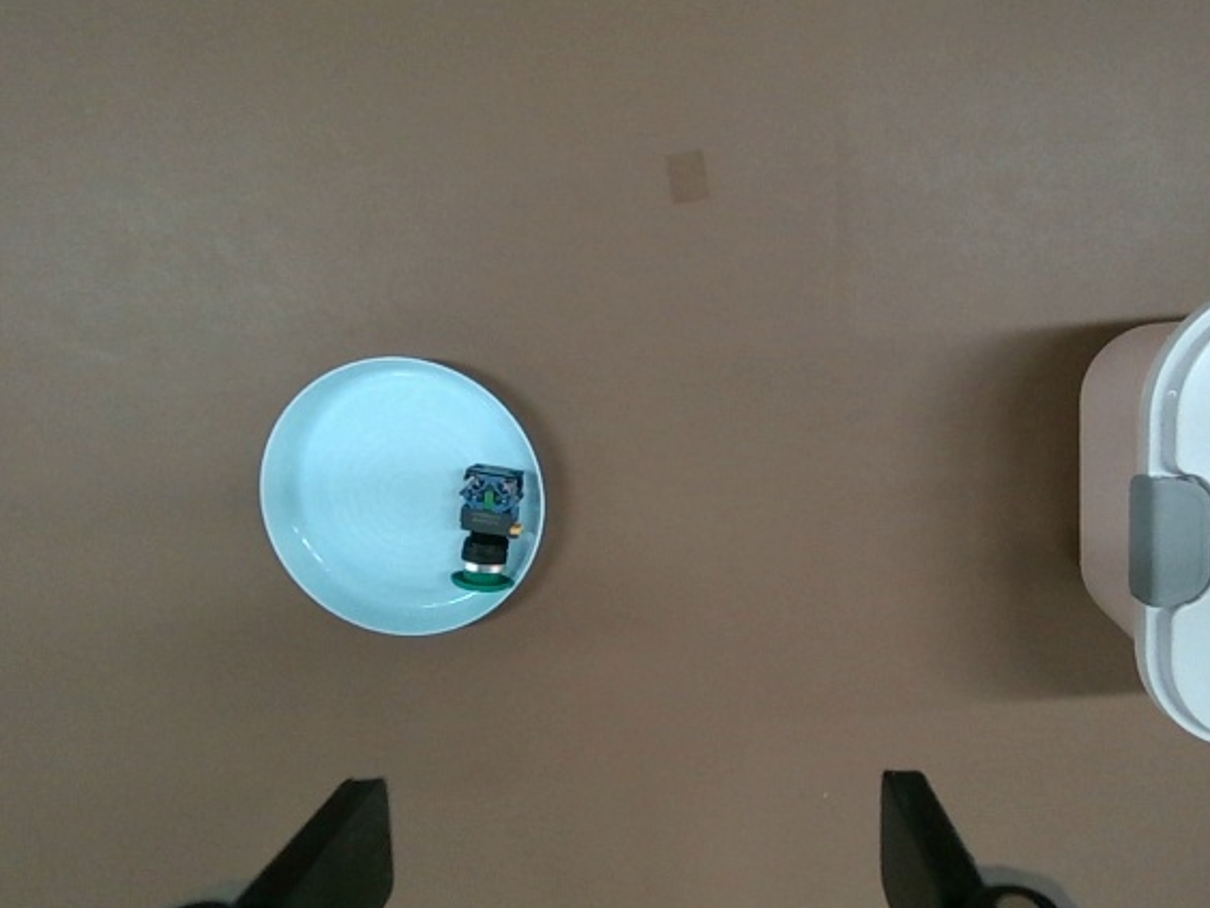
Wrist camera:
* **depth of the light blue plate:** 54.6 cm
* **the light blue plate_width:** 18.3 cm
